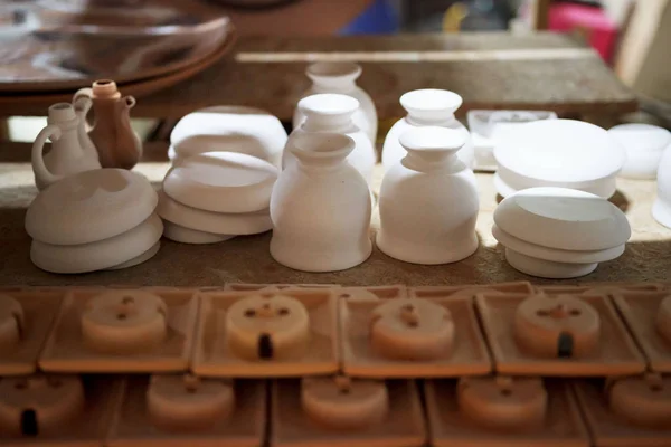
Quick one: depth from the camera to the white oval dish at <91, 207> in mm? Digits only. 834
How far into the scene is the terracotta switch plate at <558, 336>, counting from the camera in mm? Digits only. 714
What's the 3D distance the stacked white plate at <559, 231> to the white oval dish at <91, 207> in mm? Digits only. 320
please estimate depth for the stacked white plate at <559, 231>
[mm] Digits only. 821
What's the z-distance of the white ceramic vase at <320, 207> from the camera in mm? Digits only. 833
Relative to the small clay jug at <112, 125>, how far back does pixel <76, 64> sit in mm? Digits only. 224
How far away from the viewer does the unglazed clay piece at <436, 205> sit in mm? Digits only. 840
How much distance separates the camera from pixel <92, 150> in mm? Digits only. 930
